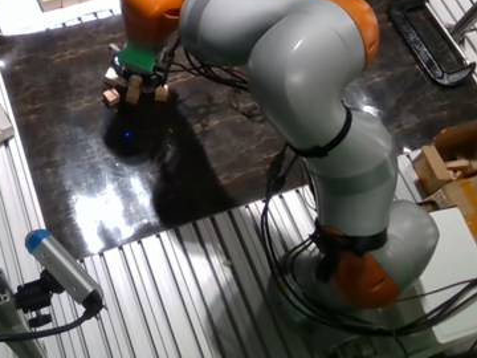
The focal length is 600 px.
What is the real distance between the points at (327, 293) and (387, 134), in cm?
28.3
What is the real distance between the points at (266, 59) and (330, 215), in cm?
29.0
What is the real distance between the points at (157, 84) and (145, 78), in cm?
3.3
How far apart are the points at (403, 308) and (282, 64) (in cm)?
47.6
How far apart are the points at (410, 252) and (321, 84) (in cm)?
34.7
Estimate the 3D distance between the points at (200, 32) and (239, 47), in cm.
6.7
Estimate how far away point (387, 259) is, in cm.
93.4
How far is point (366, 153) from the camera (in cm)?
87.9
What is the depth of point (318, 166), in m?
0.911
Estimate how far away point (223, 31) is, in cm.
95.1
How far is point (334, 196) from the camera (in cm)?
92.7
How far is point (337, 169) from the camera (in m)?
0.894
